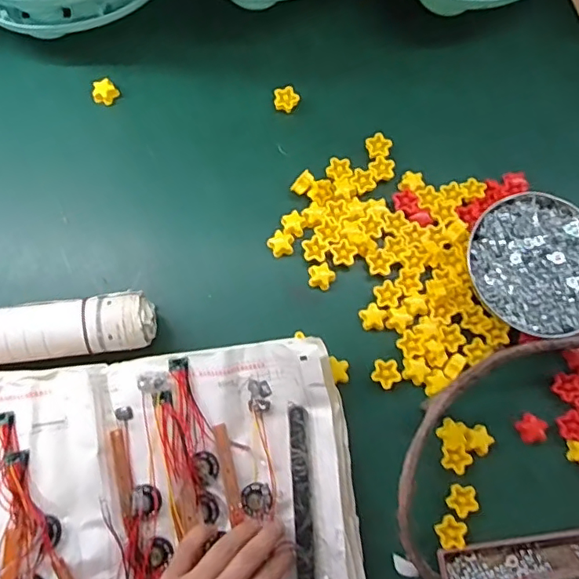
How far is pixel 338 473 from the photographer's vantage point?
452mm

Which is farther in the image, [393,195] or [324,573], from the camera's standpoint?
[393,195]

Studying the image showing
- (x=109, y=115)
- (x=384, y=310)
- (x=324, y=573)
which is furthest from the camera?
(x=109, y=115)

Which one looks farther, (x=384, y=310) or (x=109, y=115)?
(x=109, y=115)

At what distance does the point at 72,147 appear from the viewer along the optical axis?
554mm

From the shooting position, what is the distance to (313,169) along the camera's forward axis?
55.2cm

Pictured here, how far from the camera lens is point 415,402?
491 millimetres

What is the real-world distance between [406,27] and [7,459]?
58.1 centimetres

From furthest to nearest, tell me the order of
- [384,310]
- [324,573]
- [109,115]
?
[109,115] → [384,310] → [324,573]

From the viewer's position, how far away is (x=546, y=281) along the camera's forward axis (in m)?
0.488

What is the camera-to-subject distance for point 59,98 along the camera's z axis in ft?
1.855

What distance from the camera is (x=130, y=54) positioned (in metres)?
0.582

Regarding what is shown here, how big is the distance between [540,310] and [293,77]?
348 millimetres

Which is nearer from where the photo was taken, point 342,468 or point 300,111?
point 342,468

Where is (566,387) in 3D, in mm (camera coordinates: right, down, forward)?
(260, 92, 494)

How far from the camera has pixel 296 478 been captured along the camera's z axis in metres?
0.451

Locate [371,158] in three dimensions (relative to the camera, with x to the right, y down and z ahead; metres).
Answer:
(0.085, -0.136, 0.547)

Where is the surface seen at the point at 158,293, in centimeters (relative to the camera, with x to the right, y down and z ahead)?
(-12.9, 0.4, 52.0)

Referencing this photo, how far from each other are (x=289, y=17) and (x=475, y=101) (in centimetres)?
22.4

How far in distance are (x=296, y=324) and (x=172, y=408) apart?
14.2cm

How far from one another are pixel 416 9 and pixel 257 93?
0.200m

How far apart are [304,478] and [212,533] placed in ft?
0.287

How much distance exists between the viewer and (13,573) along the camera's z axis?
1.344 feet
